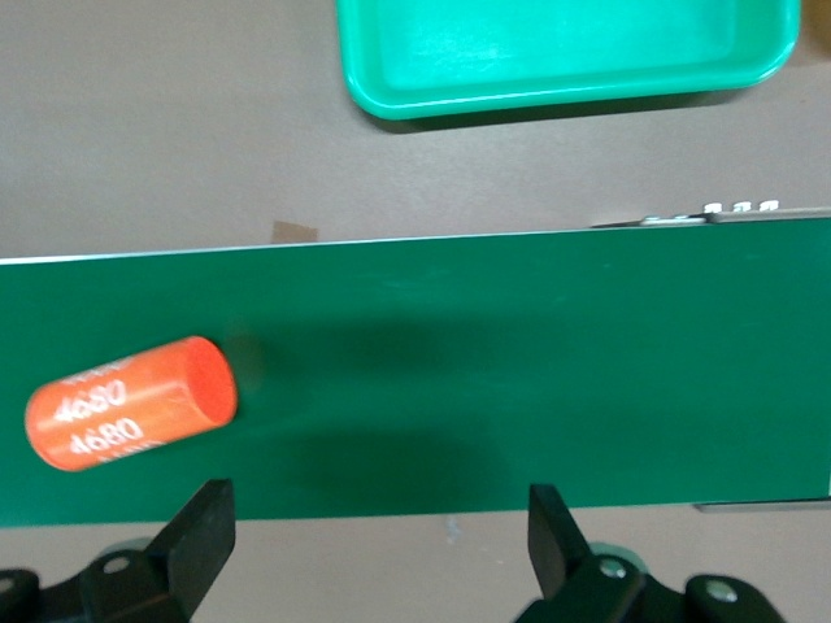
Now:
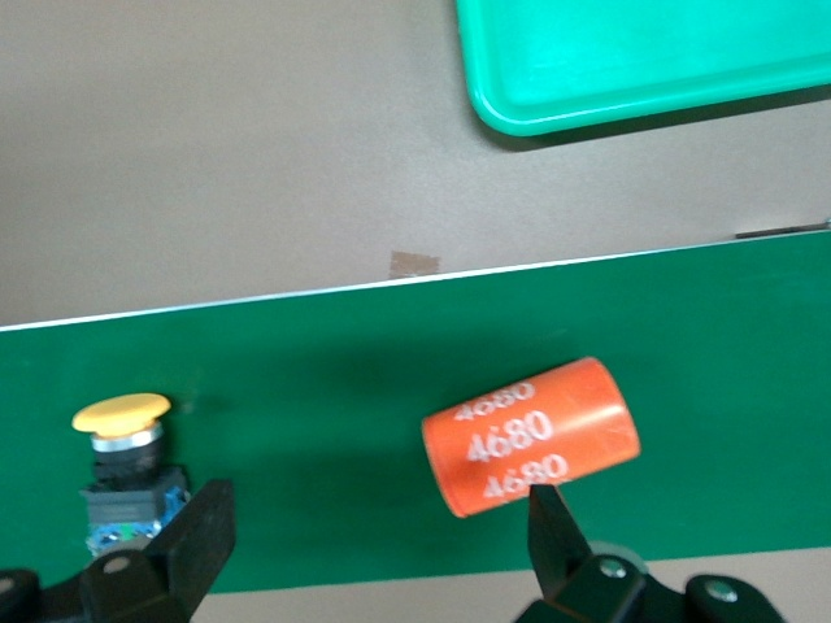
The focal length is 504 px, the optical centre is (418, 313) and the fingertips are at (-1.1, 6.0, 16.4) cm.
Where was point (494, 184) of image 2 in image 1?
[371, 163]
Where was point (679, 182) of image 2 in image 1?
[543, 173]
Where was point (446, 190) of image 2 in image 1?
[326, 165]
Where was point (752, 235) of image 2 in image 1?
[605, 227]
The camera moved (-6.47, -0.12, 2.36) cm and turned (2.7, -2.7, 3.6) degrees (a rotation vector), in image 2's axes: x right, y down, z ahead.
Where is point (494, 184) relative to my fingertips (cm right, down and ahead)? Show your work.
Same point in image 1: (371, 163)
Lens distortion: small
Corrected for the turn = (371, 163) rotated by (-2.7, 2.7, -3.6) degrees = (387, 191)
Parallax in x = 387 - 494 = -107 px
Pixels from centre = 387 - 418 = -31 px
Depth = (focal length · move right - pixels from centre · move ahead) / parallax = (504 · (-6.47) - (-31) · 2.36) / (-107) = (-3260.88 - (-73.16)) / (-107) = -3187.72 / (-107) = 29.8 cm
Right of the camera = (x - centre x) · depth / focal length = (494 - 418) · 29.8 / 504 = 4.5 cm
Down from the camera = (y - centre y) · depth / focal length = (184 - 313) · 29.8 / 504 = -7.6 cm
Offset = (right, down, depth) - fingertips = (4.5, -7.6, 29.8) - (-1.1, 6.0, 16.4) = (5.6, -13.6, 13.4) cm
Between the fingers? no
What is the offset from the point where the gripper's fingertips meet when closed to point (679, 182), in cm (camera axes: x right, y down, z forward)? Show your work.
Same point in image 1: (543, 173)
Lens distortion: small
Corrected for the turn = (543, 173) rotated by (-2.7, 2.7, -3.6) degrees = (558, 188)
Parallax in x = 558 - 679 = -121 px
Pixels from centre = 558 - 418 = 140 px
Depth = (focal length · move right - pixels from centre · move ahead) / parallax = (504 · (-6.47) - 140 · 2.36) / (-121) = (-3260.88 - 330.4) / (-121) = -3591.28 / (-121) = 29.7 cm
Right of the camera = (x - centre x) · depth / focal length = (679 - 418) · 29.7 / 504 = 15.4 cm
Down from the camera = (y - centre y) · depth / focal length = (182 - 313) · 29.7 / 504 = -7.7 cm
Offset = (right, down, depth) - fingertips = (15.4, -7.7, 29.7) - (-1.1, 6.0, 16.4) = (16.5, -13.7, 13.3) cm
Between the fingers? no
